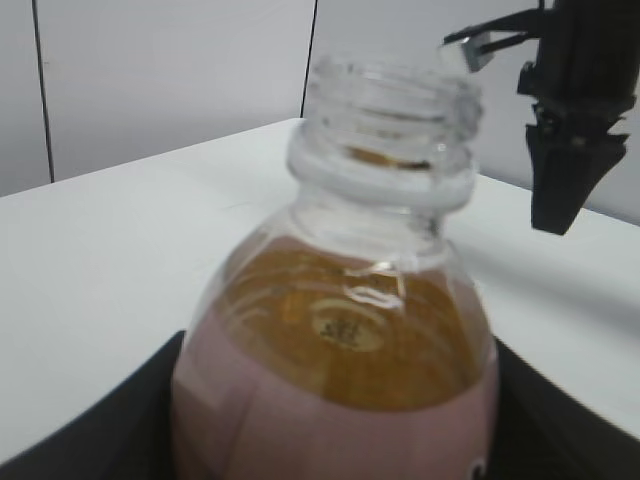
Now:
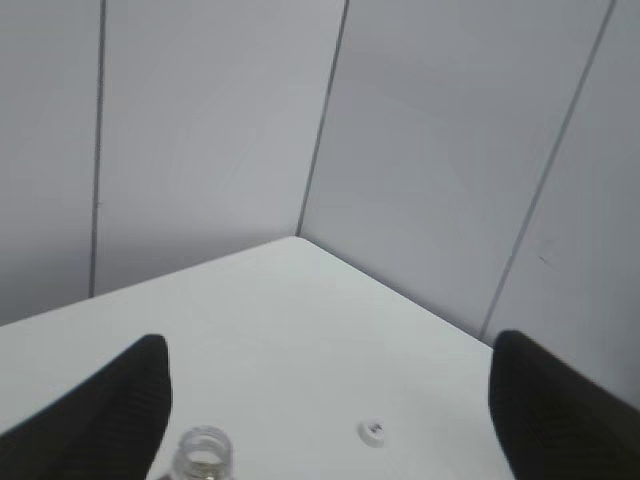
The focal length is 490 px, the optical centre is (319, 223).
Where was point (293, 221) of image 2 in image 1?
[297, 101]
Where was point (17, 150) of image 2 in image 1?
out of view
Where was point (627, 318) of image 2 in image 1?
out of view
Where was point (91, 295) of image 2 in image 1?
hidden
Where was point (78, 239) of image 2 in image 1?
[23, 112]
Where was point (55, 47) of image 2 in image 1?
out of view
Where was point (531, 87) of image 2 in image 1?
out of view
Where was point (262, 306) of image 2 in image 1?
[282, 180]
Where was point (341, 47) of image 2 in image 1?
out of view
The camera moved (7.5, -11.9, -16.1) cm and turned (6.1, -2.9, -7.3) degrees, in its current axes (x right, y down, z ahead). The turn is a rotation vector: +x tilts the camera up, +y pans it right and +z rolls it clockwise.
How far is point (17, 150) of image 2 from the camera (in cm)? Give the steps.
Match in image 1: out of view, so can't triangulate
Depth: about 59.7 cm
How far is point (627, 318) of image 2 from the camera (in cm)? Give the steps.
Match in image 1: out of view, so can't triangulate
Depth: about 69.6 cm
